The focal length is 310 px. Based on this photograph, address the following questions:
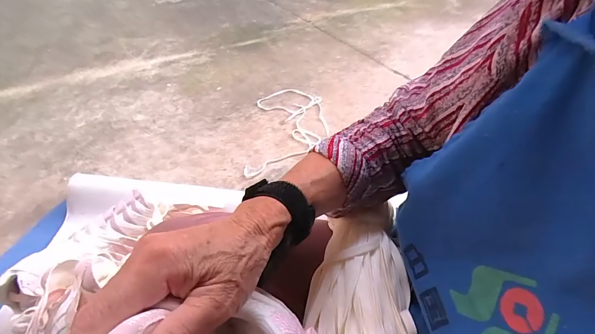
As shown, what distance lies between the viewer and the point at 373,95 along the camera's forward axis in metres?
1.426

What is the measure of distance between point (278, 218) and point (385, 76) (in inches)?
61.45

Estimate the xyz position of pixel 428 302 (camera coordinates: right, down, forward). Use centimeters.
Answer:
(10.5, 10.9, 24.6)

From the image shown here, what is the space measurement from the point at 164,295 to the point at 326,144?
0.182 m

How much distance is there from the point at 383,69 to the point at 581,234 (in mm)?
1684

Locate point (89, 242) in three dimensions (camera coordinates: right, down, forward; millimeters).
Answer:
(-476, 172, 703)

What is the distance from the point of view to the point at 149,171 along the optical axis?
109.8cm

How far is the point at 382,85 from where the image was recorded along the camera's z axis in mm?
1530

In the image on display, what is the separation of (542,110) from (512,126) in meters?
0.018

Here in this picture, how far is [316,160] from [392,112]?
0.096 meters

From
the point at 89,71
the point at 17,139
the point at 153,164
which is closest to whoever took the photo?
the point at 153,164

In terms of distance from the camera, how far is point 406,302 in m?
0.287

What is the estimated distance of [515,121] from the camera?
177 millimetres

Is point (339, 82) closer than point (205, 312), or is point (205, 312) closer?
point (205, 312)

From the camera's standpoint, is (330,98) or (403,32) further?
(403,32)

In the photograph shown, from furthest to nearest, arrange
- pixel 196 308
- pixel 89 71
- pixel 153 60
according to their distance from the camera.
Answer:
pixel 153 60 > pixel 89 71 > pixel 196 308

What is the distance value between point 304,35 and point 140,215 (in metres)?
1.963

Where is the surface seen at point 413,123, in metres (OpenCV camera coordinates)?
(0.110, -0.041, 0.291)

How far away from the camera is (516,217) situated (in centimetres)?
18.6

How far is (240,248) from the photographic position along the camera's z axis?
0.651ft

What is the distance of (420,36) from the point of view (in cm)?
205.7

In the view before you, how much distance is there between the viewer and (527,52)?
7.71 inches

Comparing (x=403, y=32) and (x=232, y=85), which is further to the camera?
(x=403, y=32)
